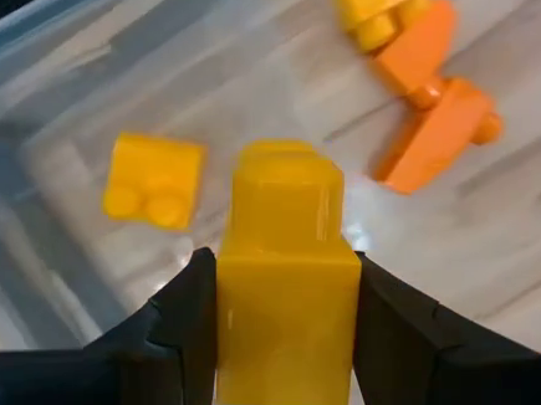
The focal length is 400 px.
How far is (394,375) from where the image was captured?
0.074 metres

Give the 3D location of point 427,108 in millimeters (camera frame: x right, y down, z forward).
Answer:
(119, -72, 314)

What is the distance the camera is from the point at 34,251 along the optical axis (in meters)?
0.337

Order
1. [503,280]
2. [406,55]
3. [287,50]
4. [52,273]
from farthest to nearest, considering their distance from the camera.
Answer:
[503,280] → [52,273] → [287,50] → [406,55]

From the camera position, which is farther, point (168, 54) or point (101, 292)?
point (101, 292)

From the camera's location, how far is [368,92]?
1.082 ft

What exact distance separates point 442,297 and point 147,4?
348 mm

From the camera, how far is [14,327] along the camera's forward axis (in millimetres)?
348

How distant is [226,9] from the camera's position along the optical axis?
0.311m

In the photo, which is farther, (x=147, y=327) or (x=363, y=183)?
(x=363, y=183)

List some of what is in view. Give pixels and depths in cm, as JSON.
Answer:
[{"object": "yellow block", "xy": [287, 270], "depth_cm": 8.9}]

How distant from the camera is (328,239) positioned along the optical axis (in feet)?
0.309

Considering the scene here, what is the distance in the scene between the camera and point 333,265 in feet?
0.290

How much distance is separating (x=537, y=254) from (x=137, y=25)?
38.8 cm

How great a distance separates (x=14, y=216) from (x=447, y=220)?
14.60 inches

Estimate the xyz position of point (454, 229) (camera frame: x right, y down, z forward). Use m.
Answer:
(0.158, 0.023, 0.356)

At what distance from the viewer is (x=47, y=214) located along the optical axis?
33.2 centimetres

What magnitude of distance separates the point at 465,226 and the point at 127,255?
0.961ft
